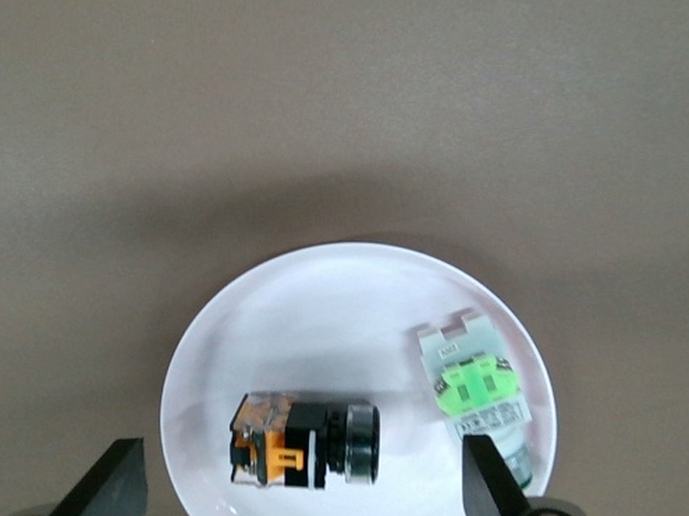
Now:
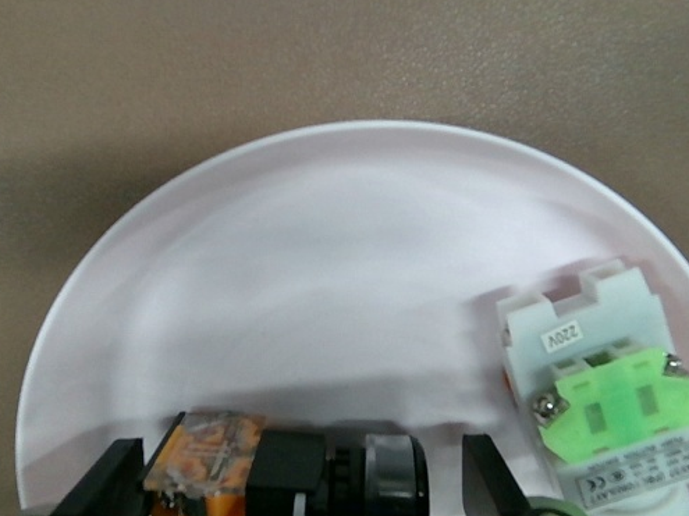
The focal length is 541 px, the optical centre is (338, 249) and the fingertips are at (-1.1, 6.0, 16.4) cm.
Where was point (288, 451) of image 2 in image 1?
[306, 412]
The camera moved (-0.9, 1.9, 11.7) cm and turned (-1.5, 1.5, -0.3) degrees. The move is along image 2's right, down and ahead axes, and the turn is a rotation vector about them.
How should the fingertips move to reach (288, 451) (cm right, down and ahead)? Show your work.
Same point in image 1: (306, 412)
Lens distortion: small
With the camera's turn undone = (306, 412) rotated by (1.5, -1.5, 0.3) degrees = (291, 397)
Disparity in y = 397 - 451 = -54 px
Pixels from centre = 397 - 249 = 148 px
Depth = (focal length * move down - pixels from centre * move ahead) / disparity = (541 * 1.9 - 148 * 11.7) / (-54) = (1027.9 - 1731.6) / (-54) = -703.7 / (-54) = 13.0 cm
Right of the camera = (x - centre x) * depth / focal length = (288 - 338) * 13.0 / 541 = -1.2 cm
Down from the camera = (y - centre y) * depth / focal length = (451 - 249) * 13.0 / 541 = 4.9 cm
Offset = (right, down, depth) - fingertips = (-1.2, 4.9, 13.0) - (-1.1, 6.0, 16.4) = (-0.1, -1.1, -3.4) cm
If I closed now, would that point be between the fingertips? maybe
